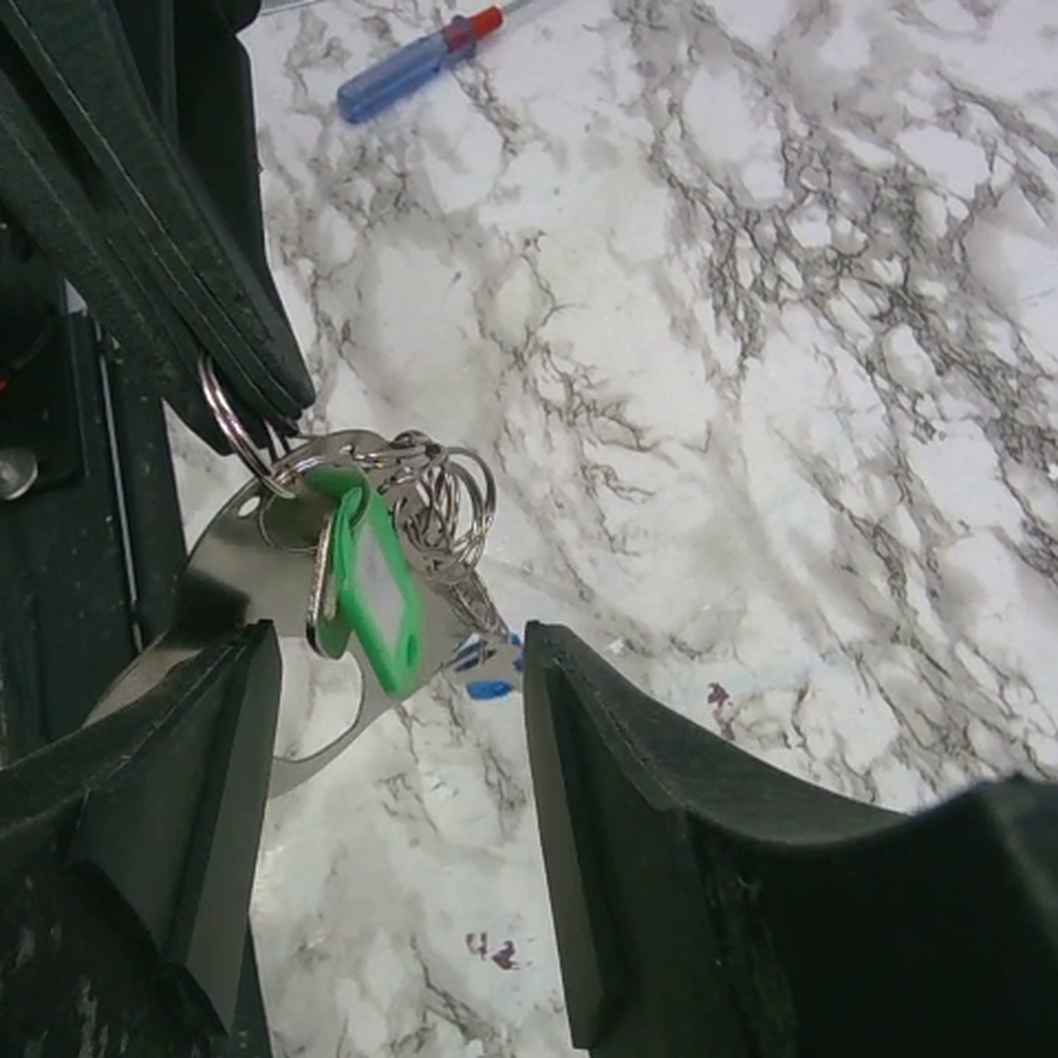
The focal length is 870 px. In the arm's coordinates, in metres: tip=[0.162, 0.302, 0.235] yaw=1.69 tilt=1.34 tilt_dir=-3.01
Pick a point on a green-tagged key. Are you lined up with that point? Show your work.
Green-tagged key: pixel (366, 580)
Where the gripper would land if it went straight down: (396, 648)
Gap right in the image ≈ -0.002 m
Gap up in the image ≈ 0.005 m
Image right, in the arm's axes = (cos(yaw), sin(yaw)) = (cos(1.69), sin(1.69)) = (-0.119, 0.993)
Image up, in the arm's axes = (-sin(yaw), cos(yaw)) = (-0.993, -0.119)
Move = gap right × image right + gap up × image up = -0.002 × (-0.119, 0.993) + 0.005 × (-0.993, -0.119) = (-0.005, -0.003) m
Goal = tip + move = (0.162, 0.302) + (-0.005, -0.003) = (0.157, 0.299) m
Distance to move = √((-0.005)² + (-0.003)²) = 0.006 m
Lined up (within 0.02 m)? 0.006 < 0.02, so yes
